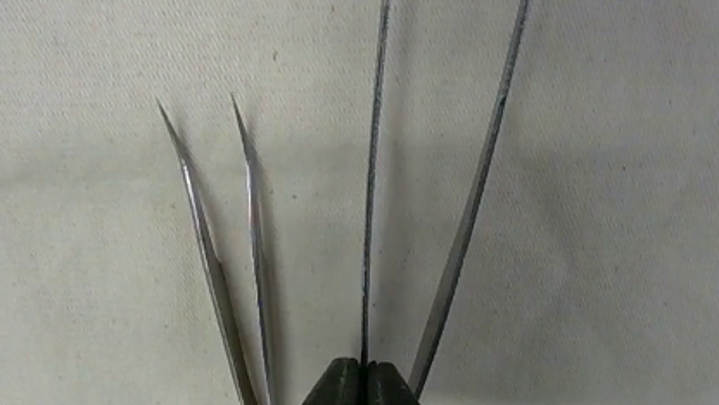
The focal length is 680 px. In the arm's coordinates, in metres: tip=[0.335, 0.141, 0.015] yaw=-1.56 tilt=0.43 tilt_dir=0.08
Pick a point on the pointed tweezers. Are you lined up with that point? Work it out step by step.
Pointed tweezers: at (216, 274)
Where the gripper would land: (353, 344)
Offset right in the image ≈ -0.030 m
Offset up in the image ≈ 0.018 m
Image right, in the arm's axes = (cos(yaw), sin(yaw)) = (cos(-1.56), sin(-1.56)) = (0.011, -1.000)
Image up, in the arm's axes = (-sin(yaw), cos(yaw)) = (1.000, 0.011)
Move = offset right × image right + offset up × image up = -0.030 × (0.011, -1.000) + 0.018 × (1.000, 0.011) = (0.018, 0.030) m
Target = tip + move = (0.335, 0.141) + (0.018, 0.030) = (0.353, 0.171) m
Distance to move = √(0.018² + 0.030²) = 0.035 m
Lined up (within 0.02 m)? 0.035 ≥ 0.02, so no
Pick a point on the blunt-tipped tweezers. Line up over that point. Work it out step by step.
Blunt-tipped tweezers: at (372, 179)
Where the gripper would land: (353, 344)
Offset right in the image ≈ 0.004 m
Offset up in the image ≈ 0.039 m
Image right, in the arm's axes = (cos(yaw), sin(yaw)) = (cos(-1.56), sin(-1.56)) = (0.011, -1.000)
Image up, in the arm's axes = (-sin(yaw), cos(yaw)) = (1.000, 0.011)
Move = offset right × image right + offset up × image up = 0.004 × (0.011, -1.000) + 0.039 × (1.000, 0.011) = (0.039, -0.004) m
Target = tip + move = (0.335, 0.141) + (0.039, -0.004) = (0.374, 0.137) m
Distance to move = √(0.039² + (-0.004)²) = 0.039 m
Lined up before moving (within 0.02 m)? 0.039 ≥ 0.02, so no
